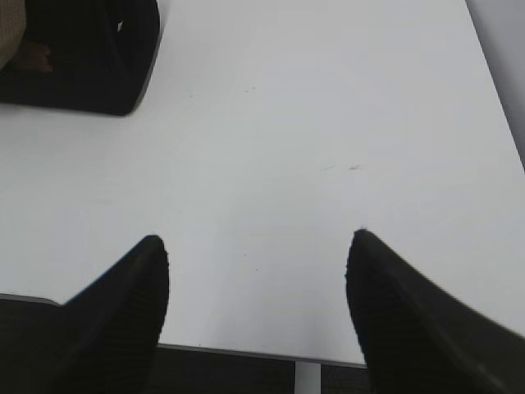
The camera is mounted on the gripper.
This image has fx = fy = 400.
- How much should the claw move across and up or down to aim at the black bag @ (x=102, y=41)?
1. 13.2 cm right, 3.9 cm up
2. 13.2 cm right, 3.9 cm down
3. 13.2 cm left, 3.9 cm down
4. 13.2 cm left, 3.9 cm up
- 4
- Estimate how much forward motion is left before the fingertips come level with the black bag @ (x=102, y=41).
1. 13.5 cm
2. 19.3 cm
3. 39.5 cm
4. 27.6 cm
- 4
